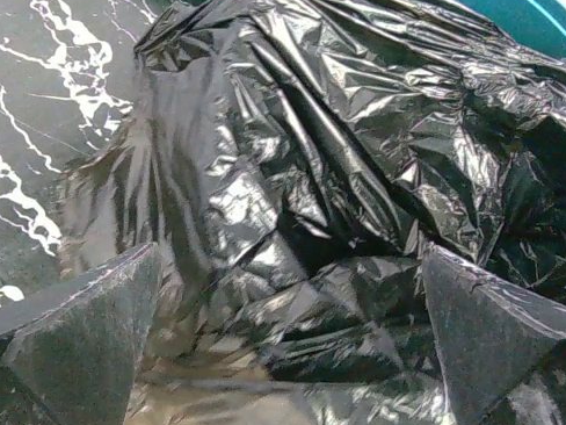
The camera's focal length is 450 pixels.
| point-to-point distance the point at (501, 144)–the point at (353, 2) (centimeters) | 8.9 |
| the point at (162, 144) camera range (centimeters) | 16.8 |
| the point at (501, 144) camera distance (centimeters) | 19.5 |
| camera depth of the point at (466, 123) (centimeters) | 18.7 |
